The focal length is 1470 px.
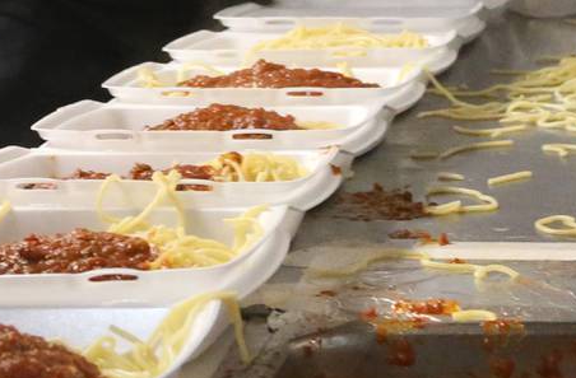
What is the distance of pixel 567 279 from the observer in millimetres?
1705

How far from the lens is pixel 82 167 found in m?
2.03

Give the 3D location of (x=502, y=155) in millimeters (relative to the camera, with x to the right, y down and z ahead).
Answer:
(342, -53, 2374)

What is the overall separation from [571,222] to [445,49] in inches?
40.6

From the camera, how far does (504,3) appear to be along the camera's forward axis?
383 cm

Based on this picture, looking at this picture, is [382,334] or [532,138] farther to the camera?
[532,138]

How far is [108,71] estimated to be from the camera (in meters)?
3.16

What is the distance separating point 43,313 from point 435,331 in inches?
16.5

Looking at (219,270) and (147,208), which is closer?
(219,270)

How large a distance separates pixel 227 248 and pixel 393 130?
37.9 inches

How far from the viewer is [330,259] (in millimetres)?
1788

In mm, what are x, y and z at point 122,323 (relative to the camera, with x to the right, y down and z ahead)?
(-153, 126, 1365)

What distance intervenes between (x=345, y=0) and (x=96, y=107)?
148 centimetres

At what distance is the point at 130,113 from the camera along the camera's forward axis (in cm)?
233

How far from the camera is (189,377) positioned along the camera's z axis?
1384 mm

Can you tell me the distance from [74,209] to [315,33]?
4.23 feet

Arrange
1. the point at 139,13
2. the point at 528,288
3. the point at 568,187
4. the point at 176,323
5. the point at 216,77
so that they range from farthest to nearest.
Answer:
the point at 139,13
the point at 216,77
the point at 568,187
the point at 528,288
the point at 176,323

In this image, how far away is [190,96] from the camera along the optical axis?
2.40 m

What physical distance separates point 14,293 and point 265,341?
10.2 inches

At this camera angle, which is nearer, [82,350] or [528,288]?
[82,350]

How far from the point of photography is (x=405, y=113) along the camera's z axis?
8.76 feet

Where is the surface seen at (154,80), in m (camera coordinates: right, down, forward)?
(-0.23, -0.19, 2.59)

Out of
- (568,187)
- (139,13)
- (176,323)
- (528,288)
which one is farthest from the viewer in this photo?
(139,13)
